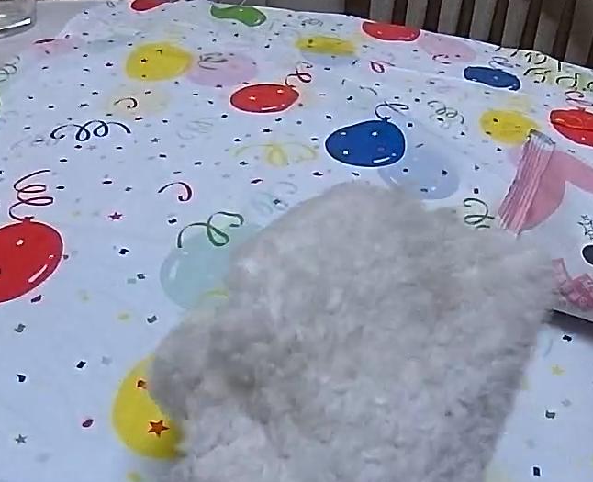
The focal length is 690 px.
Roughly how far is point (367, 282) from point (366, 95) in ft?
0.93

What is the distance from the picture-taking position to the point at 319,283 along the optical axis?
123 mm

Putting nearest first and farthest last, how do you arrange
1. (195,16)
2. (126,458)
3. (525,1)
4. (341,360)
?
(341,360) → (126,458) → (195,16) → (525,1)

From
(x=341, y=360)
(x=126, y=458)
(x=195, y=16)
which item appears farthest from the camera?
(x=195, y=16)

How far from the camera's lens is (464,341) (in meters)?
0.12

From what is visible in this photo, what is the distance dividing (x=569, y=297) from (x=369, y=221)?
0.13 m

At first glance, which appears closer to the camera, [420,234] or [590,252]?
[420,234]

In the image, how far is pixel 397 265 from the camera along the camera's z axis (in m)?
0.12

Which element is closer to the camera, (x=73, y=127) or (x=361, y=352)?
(x=361, y=352)

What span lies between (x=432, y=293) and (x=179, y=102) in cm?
27.3

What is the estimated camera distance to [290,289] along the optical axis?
122 mm

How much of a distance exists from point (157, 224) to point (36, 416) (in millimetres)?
104

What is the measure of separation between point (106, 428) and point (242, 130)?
191mm

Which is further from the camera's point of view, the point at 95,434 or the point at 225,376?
the point at 95,434

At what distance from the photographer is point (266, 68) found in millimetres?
414

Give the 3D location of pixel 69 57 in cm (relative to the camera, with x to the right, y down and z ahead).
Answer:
(-14.5, -12.4, 42.2)

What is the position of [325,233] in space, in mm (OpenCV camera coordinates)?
(5, -1, 127)

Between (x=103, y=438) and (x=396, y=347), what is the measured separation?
0.10 metres

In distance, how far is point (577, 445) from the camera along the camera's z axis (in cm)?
19.3

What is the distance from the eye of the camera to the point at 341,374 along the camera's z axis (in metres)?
0.12

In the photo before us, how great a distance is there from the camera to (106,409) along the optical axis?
0.19 meters

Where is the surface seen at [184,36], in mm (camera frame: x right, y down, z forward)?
(-75, -142, 453)

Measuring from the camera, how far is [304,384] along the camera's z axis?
0.375ft
